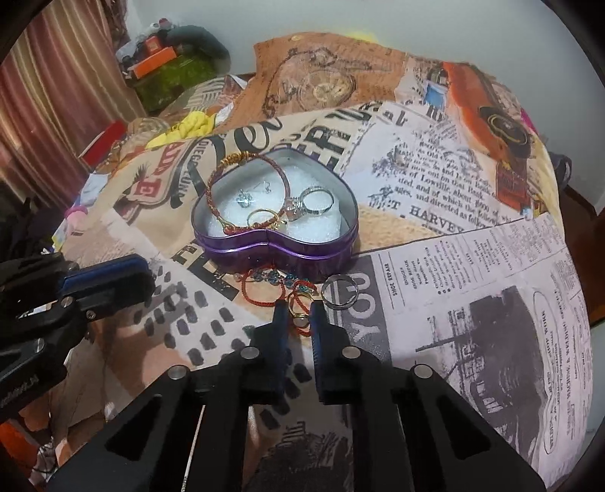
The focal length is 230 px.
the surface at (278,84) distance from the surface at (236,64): 1265 mm
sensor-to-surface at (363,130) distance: 208 mm
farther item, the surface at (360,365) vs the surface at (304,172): The surface at (304,172)
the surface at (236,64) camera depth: 1209 mm
